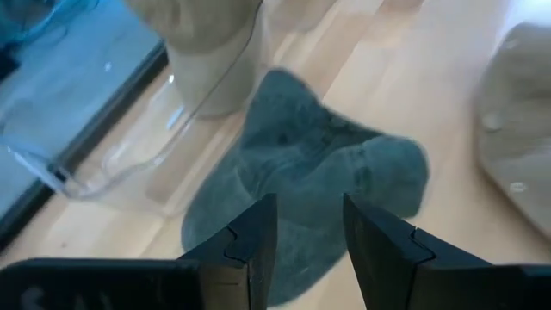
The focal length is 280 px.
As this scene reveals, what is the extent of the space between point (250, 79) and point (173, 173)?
0.462ft

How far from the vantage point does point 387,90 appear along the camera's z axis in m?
0.311

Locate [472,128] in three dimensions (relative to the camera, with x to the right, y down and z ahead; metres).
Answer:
(0.192, -0.029, 0.273)

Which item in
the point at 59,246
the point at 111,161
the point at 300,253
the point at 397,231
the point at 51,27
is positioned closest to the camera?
the point at 397,231

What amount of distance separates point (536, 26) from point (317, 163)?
9.17 inches

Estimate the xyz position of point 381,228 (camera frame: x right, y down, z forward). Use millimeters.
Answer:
(27, 19, 74)

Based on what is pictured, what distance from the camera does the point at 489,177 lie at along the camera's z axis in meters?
0.249

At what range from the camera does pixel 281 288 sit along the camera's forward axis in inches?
9.08

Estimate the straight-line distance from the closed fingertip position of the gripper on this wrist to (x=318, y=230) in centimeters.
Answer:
12.3

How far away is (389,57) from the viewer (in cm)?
33.1

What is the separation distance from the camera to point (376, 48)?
0.341 metres

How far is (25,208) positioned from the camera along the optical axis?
1.094 feet

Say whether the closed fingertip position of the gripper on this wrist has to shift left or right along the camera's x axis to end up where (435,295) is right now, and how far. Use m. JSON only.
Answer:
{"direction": "right", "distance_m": 0.019}

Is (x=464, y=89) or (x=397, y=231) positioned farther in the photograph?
(x=464, y=89)

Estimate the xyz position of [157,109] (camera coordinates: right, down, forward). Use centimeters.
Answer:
(-16.2, -6.4, 37.2)

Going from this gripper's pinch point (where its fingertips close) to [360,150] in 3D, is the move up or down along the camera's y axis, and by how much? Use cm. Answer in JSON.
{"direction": "up", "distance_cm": 2.5}

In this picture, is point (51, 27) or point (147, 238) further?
point (51, 27)

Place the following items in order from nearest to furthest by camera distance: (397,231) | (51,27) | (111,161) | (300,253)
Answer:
(397,231), (300,253), (111,161), (51,27)

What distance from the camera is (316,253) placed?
9.05 inches

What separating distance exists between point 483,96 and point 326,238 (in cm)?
20.6

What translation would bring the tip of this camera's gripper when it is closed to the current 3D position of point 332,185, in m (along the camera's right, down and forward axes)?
(0.032, 0.002, 0.106)

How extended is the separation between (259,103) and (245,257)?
0.216 m

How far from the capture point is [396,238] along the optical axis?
68 mm

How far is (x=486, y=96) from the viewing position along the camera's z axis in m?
0.266

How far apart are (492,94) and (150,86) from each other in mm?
409

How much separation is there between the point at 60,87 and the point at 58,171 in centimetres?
191.7
